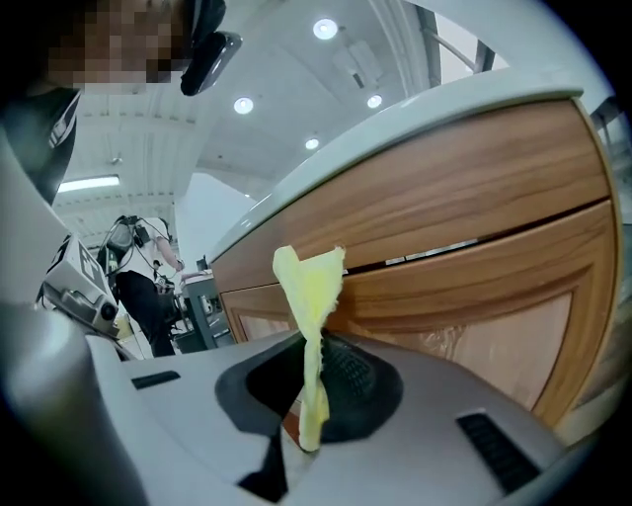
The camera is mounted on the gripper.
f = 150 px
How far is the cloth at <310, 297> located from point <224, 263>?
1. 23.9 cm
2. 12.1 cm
1
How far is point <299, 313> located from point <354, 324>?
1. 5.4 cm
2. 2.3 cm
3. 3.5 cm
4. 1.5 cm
1
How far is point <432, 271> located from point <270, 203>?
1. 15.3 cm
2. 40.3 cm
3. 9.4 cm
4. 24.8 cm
1
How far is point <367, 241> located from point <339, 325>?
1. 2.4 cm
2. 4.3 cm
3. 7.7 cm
3
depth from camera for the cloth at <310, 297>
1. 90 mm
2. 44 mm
1
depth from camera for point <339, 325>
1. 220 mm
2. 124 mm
2
